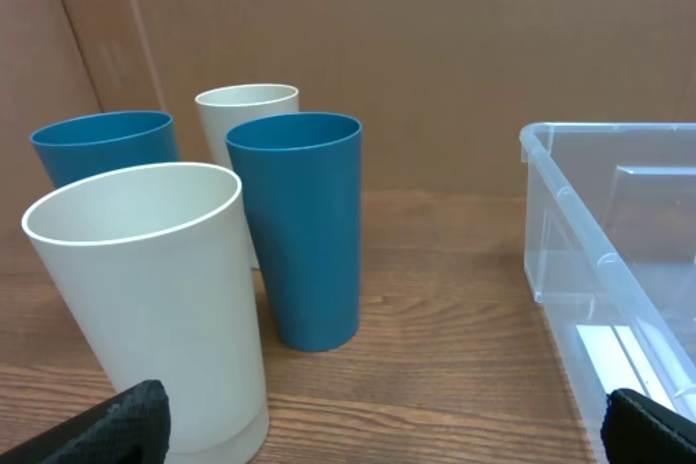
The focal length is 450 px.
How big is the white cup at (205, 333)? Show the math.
Actual size ≈ 17.6 cm
Opposite edges: (113, 173), (265, 438)
Size in pixels = √((265 - 113)² + (438 - 173)²) = 305 px
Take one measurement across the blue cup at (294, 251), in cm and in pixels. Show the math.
Actual size ≈ 17.8 cm
Opposite edges: (294, 113), (294, 347)
Size in pixels = 347 - 113 = 234 px
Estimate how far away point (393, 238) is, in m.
0.50
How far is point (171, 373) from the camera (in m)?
0.20
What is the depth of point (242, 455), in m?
0.26
